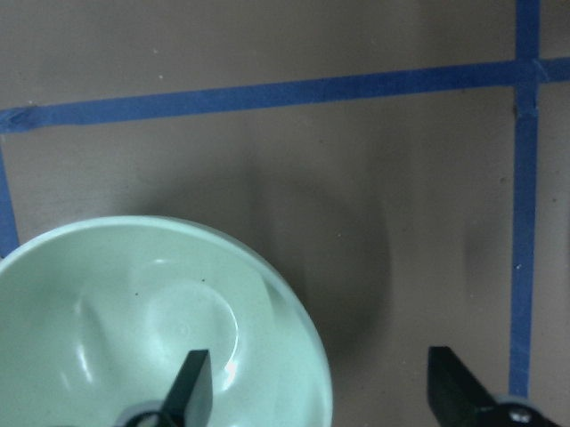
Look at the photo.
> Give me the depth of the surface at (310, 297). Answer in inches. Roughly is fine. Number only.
8
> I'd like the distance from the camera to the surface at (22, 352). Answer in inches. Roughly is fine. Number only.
7
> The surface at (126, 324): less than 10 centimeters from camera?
no
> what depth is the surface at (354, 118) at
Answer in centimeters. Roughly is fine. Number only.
18
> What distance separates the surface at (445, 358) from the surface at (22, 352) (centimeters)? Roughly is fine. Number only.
16
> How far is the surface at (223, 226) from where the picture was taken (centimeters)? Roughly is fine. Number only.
19
